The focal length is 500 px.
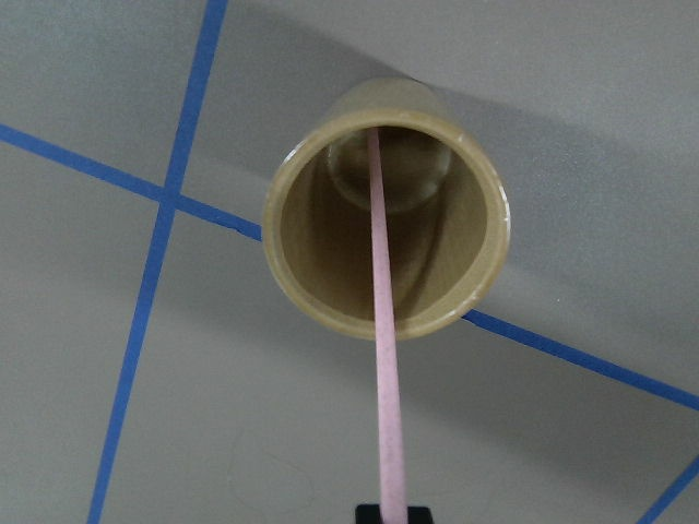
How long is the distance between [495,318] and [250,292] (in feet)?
0.514

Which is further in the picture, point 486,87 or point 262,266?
point 262,266

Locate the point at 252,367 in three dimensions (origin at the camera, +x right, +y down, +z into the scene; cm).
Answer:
(-6.8, 7.4, 34.9)

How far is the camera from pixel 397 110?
15.1cm

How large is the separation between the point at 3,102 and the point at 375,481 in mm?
350

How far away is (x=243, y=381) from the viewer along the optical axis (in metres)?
0.354

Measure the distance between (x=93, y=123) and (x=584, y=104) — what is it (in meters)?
0.272

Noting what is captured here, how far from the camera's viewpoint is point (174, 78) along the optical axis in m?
0.276

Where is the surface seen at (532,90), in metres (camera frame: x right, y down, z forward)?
(0.095, -0.089, 0.263)

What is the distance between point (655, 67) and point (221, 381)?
32.3 centimetres

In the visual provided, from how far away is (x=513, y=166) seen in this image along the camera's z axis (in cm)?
28.0

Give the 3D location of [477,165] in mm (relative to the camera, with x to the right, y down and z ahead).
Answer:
(39, -29, 156)

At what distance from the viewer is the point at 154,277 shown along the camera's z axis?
12.87 inches

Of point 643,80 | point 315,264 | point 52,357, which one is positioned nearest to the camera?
point 315,264

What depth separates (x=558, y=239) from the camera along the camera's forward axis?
29.4cm

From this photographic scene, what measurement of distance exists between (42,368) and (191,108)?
226mm

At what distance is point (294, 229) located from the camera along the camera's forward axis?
19.5 cm

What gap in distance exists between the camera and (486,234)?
0.171 meters

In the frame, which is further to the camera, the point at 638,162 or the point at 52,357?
the point at 52,357

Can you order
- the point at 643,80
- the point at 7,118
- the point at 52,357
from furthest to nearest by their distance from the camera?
the point at 52,357, the point at 7,118, the point at 643,80

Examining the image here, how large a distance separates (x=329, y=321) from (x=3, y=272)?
0.269m

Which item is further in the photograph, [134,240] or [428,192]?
[134,240]

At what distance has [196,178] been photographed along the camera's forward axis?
11.74 inches
